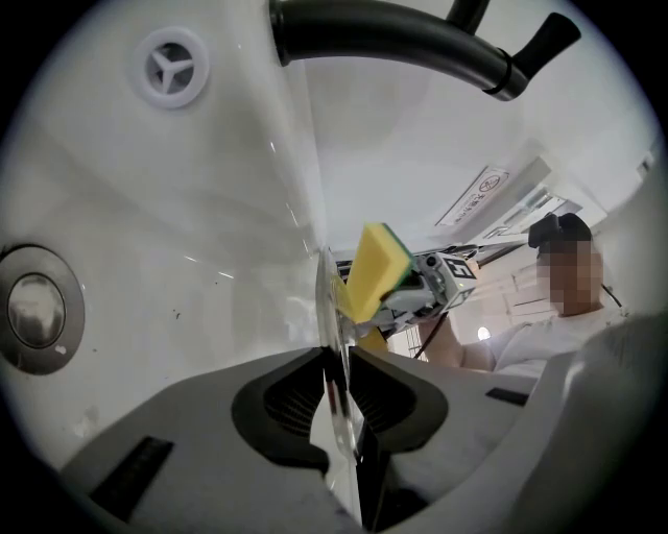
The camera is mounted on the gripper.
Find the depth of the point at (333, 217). 325 mm.
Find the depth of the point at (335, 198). 276 mm.
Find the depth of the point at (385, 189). 274 mm.
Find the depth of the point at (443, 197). 321 mm.
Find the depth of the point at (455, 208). 369 mm.
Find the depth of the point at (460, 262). 242 mm.
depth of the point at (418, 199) 318 mm.
